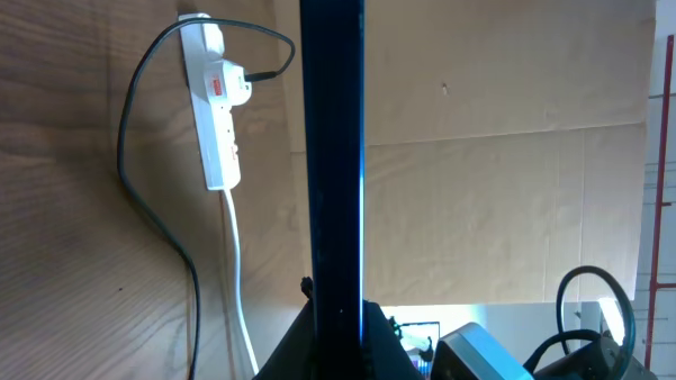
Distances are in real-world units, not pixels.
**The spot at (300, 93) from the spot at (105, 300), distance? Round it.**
67 centimetres

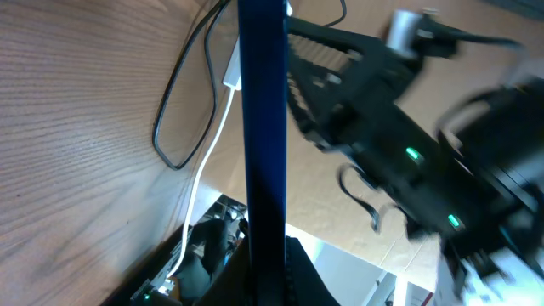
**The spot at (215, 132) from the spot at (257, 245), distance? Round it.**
47 centimetres

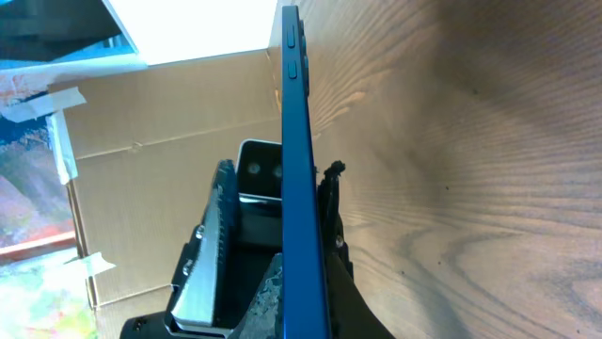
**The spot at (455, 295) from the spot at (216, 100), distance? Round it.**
74 centimetres

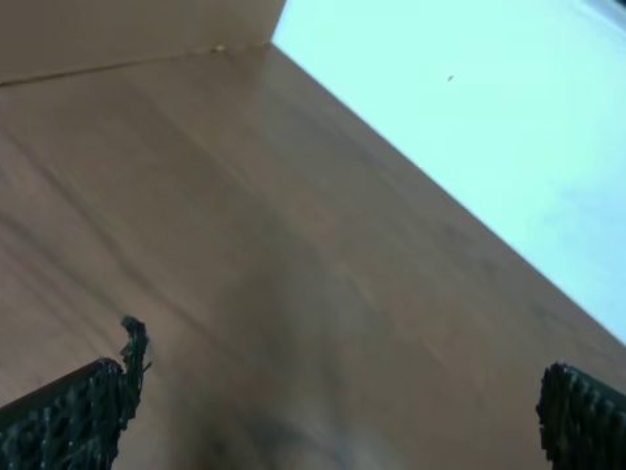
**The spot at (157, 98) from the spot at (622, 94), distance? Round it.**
68 centimetres

